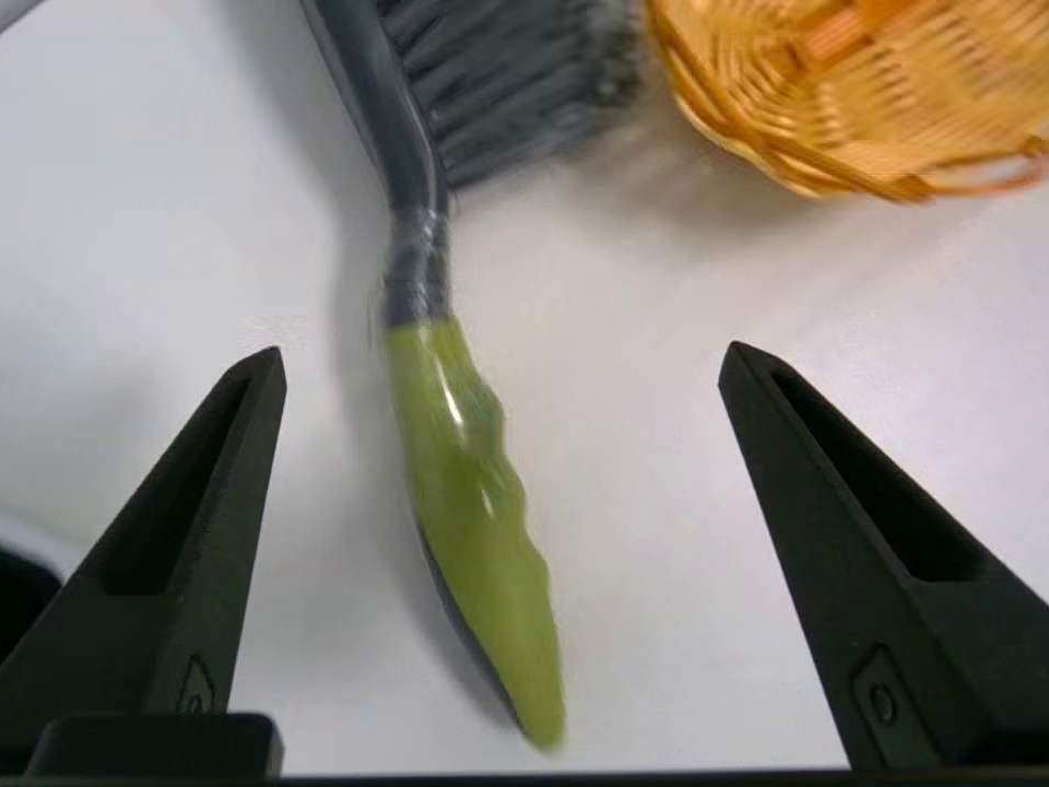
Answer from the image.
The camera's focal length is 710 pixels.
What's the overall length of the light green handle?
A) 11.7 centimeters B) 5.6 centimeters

A

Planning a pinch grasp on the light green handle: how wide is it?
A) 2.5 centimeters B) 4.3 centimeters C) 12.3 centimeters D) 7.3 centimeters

A

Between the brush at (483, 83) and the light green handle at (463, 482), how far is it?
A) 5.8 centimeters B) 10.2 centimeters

B

